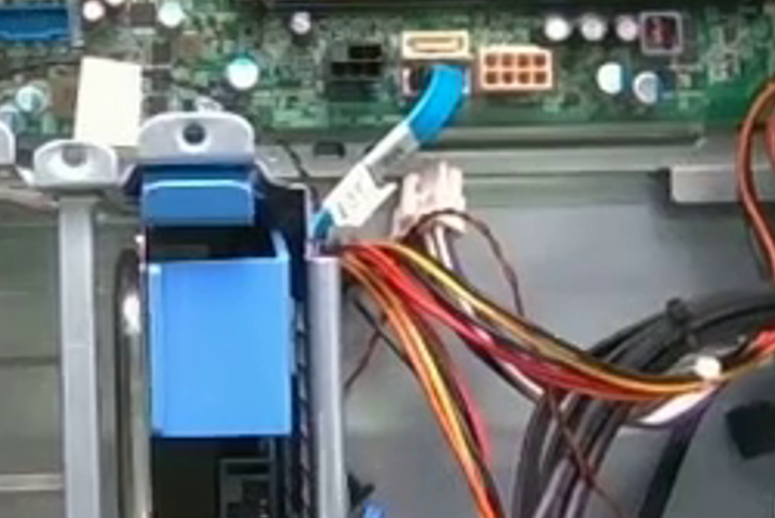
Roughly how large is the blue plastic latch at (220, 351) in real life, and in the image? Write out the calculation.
Real span ≈ 2.6 cm
Edge pixels: (220, 262), (220, 435)
Span in the image = 435 - 262 = 173 px
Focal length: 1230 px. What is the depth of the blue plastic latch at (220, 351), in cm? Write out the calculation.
Depth = focal length × real span / span in the image = 1230 × 2.6 / 173 = 18.5 cm
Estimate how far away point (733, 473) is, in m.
0.344
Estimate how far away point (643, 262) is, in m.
0.339
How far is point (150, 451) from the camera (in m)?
0.188
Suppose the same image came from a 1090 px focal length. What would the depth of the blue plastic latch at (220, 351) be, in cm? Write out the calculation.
Depth = focal length × real span / span in the image = 1090 × 2.6 / 173 = 16.4 cm
